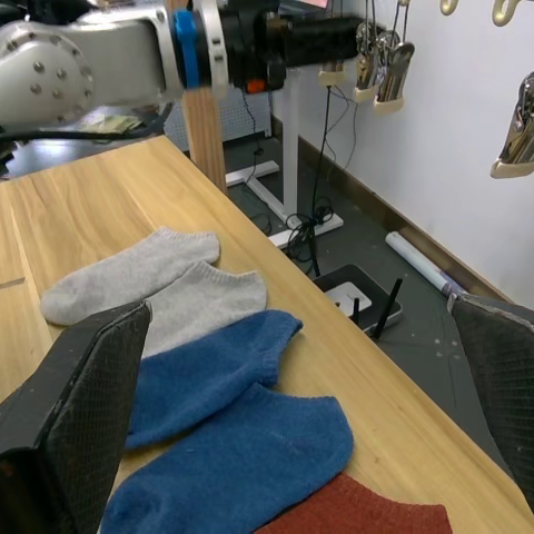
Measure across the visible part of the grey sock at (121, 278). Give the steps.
Real span ≈ 19.4 cm
Opposite edges: (46, 317), (212, 232)
Span in pixels = √((212 - 46)² + (317 - 232)²) = 186 px
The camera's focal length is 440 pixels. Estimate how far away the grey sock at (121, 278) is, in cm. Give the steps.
Distance from the camera = focal length × real span / span in pixels = 440 × 19.4 / 186 = 45.9 cm
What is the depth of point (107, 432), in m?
0.076
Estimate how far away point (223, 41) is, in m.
0.294
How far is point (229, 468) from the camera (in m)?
0.289
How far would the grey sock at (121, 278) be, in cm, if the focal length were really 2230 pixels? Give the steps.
Distance from the camera = focal length × real span / span in pixels = 2230 × 19.4 / 186 = 232.6 cm
